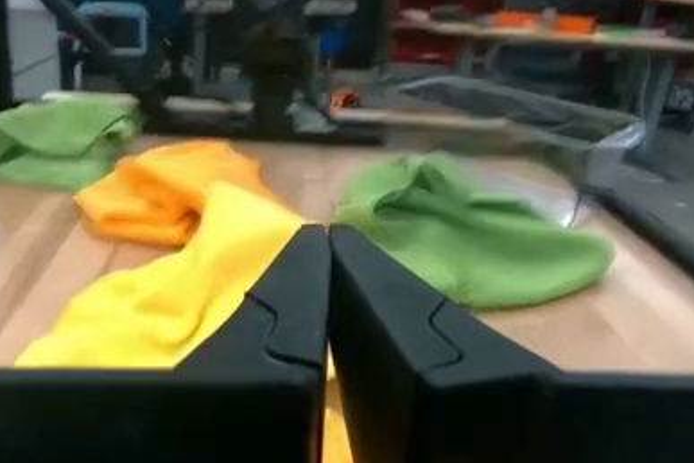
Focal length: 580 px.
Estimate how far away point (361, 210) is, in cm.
47.3
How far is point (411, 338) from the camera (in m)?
0.06
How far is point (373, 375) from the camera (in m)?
0.07
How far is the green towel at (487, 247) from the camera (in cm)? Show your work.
Physical size ≈ 20.0 cm
Edge pixels: (355, 177), (570, 292)
Apparent size = √((570 − 355)² + (292 − 177)²) = 244 px
Distance from the camera = focal length × physical size / apparent size = 580 × 20.0 / 244 = 47.5 cm
